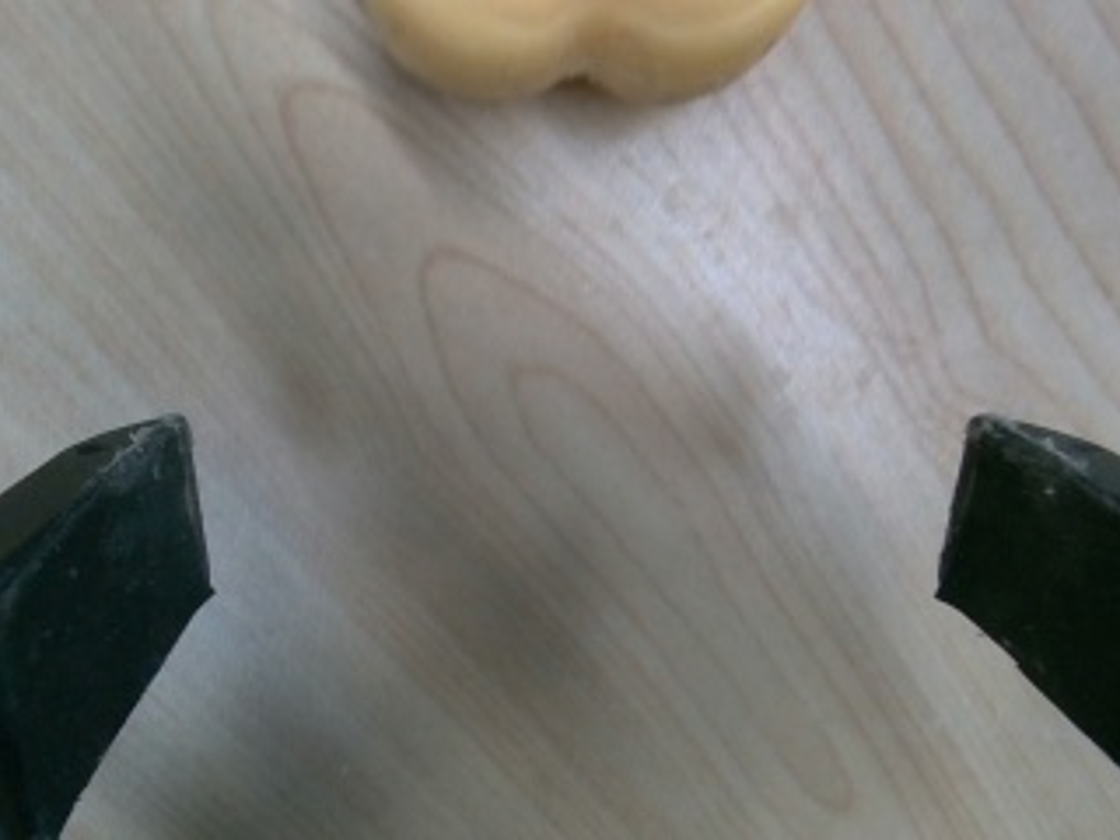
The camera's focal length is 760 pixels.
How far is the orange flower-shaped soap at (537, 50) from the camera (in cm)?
9.1
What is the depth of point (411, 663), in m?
0.127
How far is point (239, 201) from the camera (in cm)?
10.7
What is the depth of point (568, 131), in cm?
10.9
